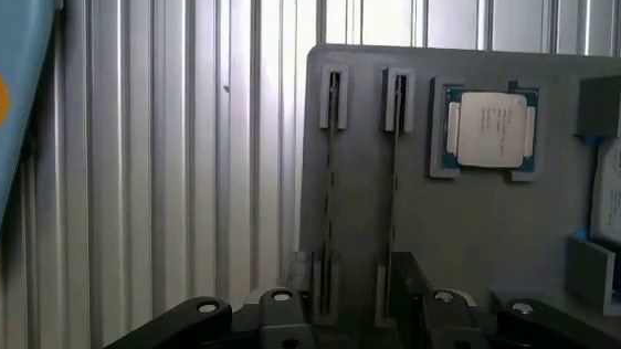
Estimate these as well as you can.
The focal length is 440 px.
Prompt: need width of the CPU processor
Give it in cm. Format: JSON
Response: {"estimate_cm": 5.2}

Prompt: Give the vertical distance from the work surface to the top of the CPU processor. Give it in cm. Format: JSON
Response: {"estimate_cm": 2.2}

